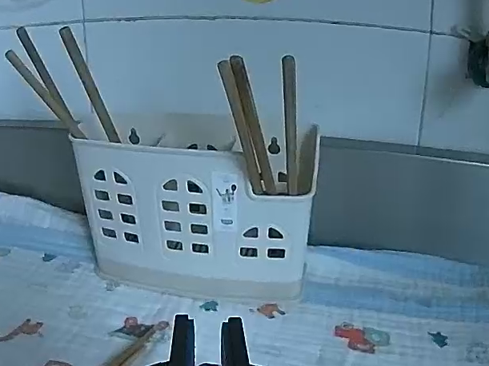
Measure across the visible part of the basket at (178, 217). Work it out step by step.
Real size ≈ 18.9 cm
Opposite edges: (85, 206), (310, 209)
Apparent size = √((310 - 85)² + (209 - 206)²) = 225 px
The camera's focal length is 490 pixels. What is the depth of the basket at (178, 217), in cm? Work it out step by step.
Distance from the camera = focal length · real size / apparent size = 490 · 18.9 / 225 = 41.2 cm
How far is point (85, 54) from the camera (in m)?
0.48
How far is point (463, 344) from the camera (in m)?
0.35
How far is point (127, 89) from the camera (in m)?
0.48
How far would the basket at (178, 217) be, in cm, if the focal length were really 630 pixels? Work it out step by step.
Distance from the camera = focal length · real size / apparent size = 630 · 18.9 / 225 = 52.9 cm
